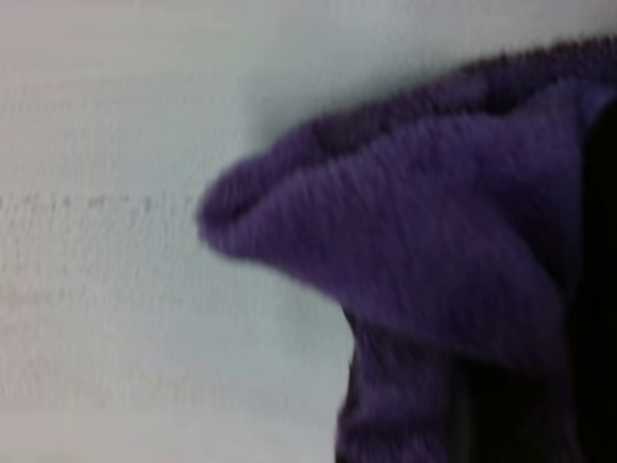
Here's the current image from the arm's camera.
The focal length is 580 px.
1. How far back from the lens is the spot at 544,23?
The spot at 544,23 sits about 4.6 inches away.
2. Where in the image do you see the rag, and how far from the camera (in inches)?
434,261, 4.3 inches
